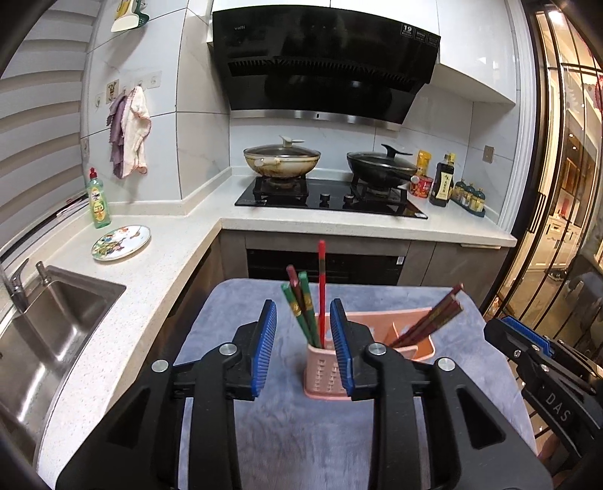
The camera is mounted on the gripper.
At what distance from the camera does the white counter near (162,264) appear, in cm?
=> Approximately 48 cm.
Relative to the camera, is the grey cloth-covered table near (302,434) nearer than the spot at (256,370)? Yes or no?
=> No.
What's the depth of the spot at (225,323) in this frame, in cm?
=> Approximately 44 cm.
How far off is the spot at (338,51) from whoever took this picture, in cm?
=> Approximately 65 cm.
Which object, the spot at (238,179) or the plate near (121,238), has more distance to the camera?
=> The spot at (238,179).
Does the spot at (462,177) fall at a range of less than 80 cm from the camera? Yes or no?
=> No.
